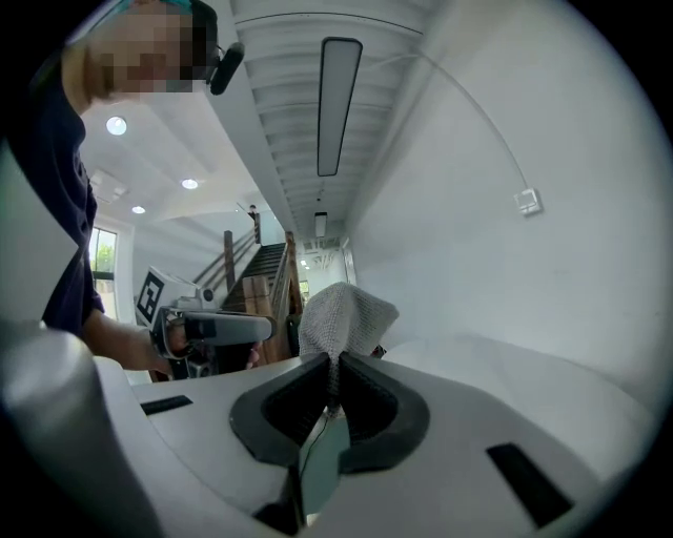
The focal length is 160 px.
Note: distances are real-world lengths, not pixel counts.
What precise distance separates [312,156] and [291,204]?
3.588 feet

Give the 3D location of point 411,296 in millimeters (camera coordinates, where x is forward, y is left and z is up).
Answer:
(1349, -678, -242)

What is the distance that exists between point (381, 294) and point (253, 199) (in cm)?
498.6

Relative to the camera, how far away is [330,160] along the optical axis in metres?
1.23

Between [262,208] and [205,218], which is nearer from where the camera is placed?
[205,218]

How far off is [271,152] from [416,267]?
1.80 m

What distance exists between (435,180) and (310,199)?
2024mm

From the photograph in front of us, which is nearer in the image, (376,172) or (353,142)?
(353,142)

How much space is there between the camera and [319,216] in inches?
97.37

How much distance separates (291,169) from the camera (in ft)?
5.55

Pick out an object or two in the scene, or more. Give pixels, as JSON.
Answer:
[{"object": "grey cloth", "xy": [344, 312]}]

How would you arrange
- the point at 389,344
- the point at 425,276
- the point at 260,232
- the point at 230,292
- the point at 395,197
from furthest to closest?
the point at 260,232, the point at 230,292, the point at 389,344, the point at 395,197, the point at 425,276

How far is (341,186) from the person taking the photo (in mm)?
2235

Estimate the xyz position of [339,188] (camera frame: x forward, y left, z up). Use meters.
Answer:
(2.288, -0.035, 1.263)

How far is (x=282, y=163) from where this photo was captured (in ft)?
5.09

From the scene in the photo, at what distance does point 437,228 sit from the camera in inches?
35.98

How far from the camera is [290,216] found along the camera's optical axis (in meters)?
2.71

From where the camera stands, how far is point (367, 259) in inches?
96.98
